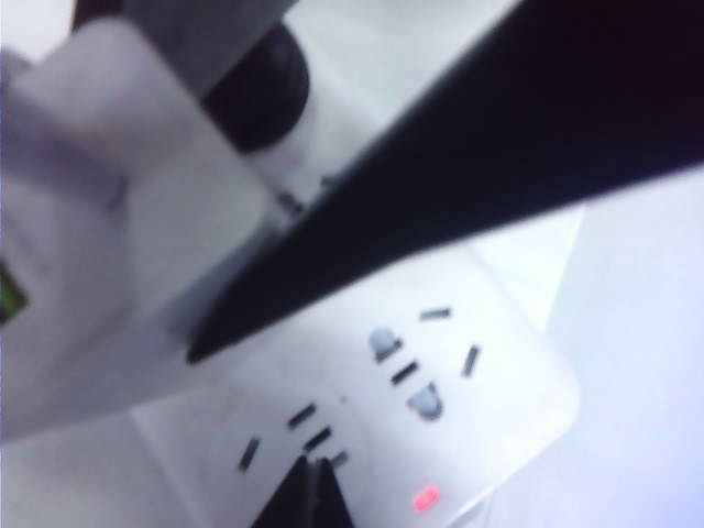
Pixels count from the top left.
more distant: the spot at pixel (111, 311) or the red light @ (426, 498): red light @ (426, 498)
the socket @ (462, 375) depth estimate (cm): 15
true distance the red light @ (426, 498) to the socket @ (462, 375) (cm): 4
